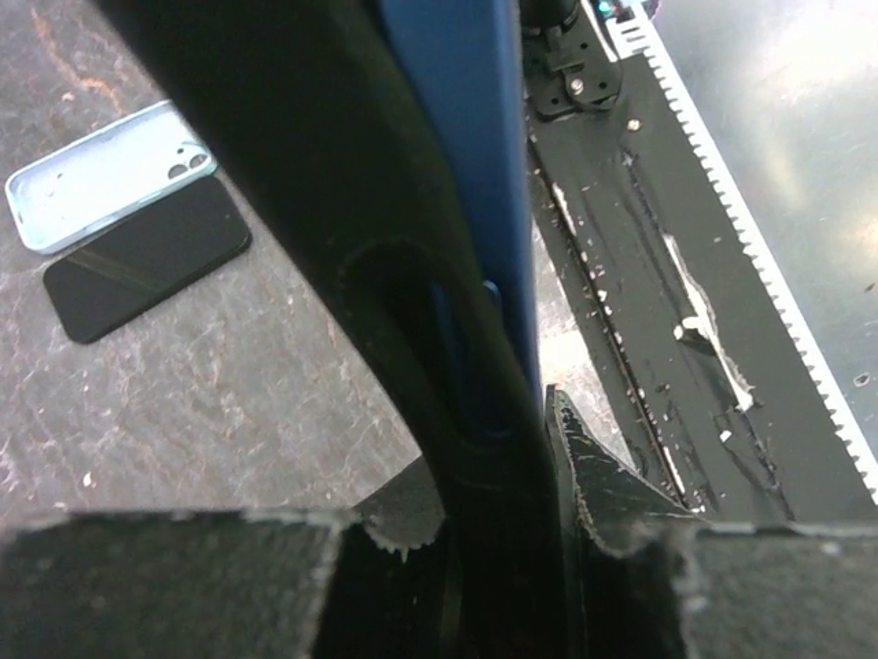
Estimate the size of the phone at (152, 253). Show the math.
True size ≈ 14.7 cm
Opposite edges: (56, 311), (234, 205)
Apparent size = √((234 − 56)² + (311 − 205)²) = 207 px
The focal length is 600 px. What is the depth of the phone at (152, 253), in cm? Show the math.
Depth = focal length × true size ÷ apparent size = 600 × 14.7 ÷ 207 = 42.6 cm
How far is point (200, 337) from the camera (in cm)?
42.5
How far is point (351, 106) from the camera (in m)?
0.04
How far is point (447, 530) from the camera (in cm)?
6.7
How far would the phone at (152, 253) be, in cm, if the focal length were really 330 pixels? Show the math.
Depth = focal length × true size ÷ apparent size = 330 × 14.7 ÷ 207 = 23.4 cm
